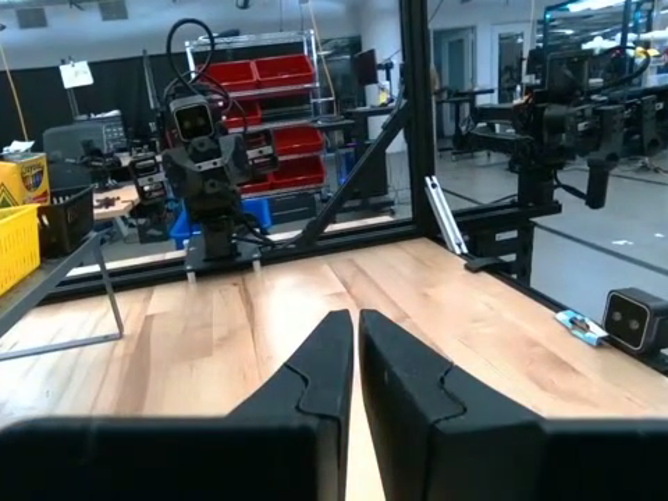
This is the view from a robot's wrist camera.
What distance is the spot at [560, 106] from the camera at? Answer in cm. Roughly 74.5cm.
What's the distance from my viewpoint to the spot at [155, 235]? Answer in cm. It's roughly 215.7cm from the lens.
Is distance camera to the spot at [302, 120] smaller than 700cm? yes
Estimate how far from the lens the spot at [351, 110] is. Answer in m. Close to 3.714m.
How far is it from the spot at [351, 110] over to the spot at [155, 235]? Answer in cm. Roughly 214.5cm.
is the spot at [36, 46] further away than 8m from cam no
